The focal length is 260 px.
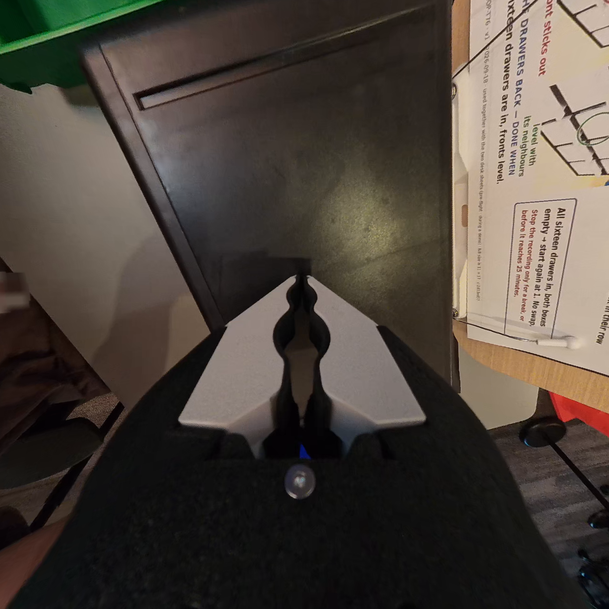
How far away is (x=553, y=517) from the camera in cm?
201.3

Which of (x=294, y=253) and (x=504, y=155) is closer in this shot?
(x=294, y=253)

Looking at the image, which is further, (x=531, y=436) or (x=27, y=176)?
(x=531, y=436)

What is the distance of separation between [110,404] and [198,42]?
1542 millimetres

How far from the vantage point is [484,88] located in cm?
18.1

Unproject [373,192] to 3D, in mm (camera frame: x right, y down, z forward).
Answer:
(37, -60, 137)

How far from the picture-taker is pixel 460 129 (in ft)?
0.66

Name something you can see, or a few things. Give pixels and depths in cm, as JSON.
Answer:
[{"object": "wooden board", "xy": [487, 356], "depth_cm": 28.2}, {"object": "printed sheet", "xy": [527, 197], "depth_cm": 19.1}]

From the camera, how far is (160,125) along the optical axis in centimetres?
11.7

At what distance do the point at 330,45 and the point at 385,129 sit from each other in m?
0.04

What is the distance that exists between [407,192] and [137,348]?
1.447 ft

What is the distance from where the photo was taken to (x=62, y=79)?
0.24m

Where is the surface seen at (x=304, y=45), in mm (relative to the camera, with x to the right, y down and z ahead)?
(0, -111, 110)

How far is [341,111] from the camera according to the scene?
12.1cm

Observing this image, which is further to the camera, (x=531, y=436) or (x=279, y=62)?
(x=531, y=436)

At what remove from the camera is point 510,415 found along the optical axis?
1.774ft

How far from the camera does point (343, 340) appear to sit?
8.9 centimetres

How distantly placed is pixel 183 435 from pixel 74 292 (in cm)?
42.7
